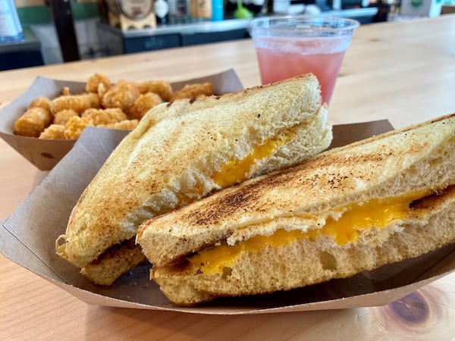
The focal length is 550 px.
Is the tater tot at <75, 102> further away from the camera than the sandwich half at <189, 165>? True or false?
True.

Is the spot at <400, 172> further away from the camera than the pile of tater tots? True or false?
False.

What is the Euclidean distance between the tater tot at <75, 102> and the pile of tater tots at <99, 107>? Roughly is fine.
About 28 millimetres.

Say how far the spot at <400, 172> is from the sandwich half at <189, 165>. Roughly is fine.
About 106 millimetres.

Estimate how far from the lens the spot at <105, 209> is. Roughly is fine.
About 289 millimetres.

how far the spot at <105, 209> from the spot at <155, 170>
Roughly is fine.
About 33 millimetres.

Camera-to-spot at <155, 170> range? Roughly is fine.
About 294 millimetres.

